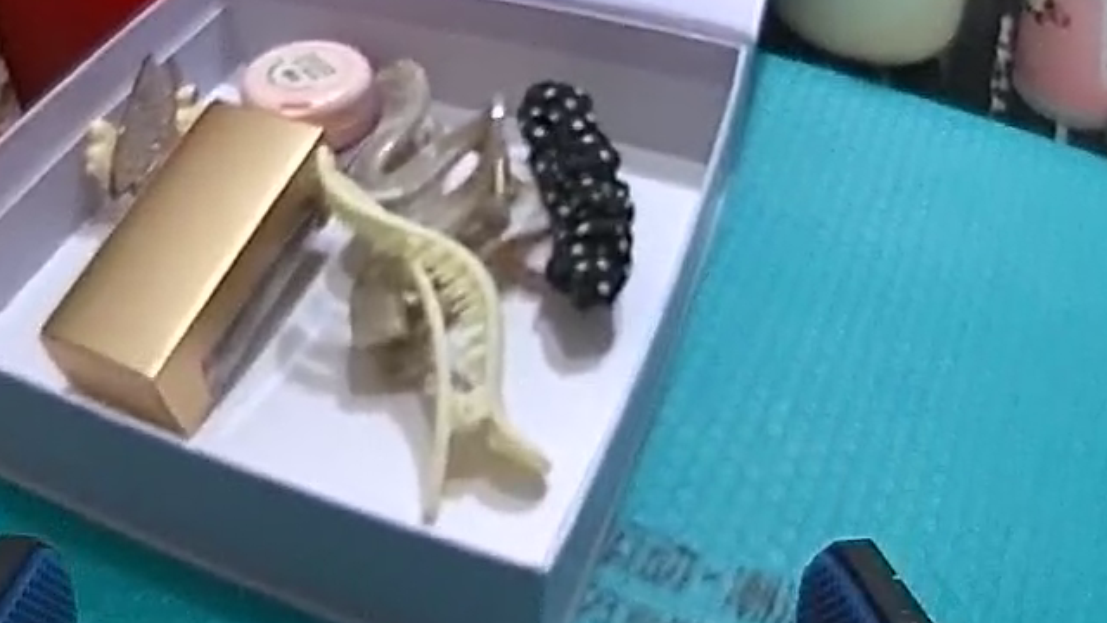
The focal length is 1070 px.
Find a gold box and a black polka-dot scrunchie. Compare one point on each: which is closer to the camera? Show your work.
Gold box: at (146, 331), depth: about 29.3 cm
Black polka-dot scrunchie: at (568, 153), depth: about 34.9 cm
Compare the depths: 29.3 < 34.9
Closer to the camera: gold box
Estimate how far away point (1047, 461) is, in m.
0.286
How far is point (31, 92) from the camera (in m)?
0.425
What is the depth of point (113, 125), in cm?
38.5
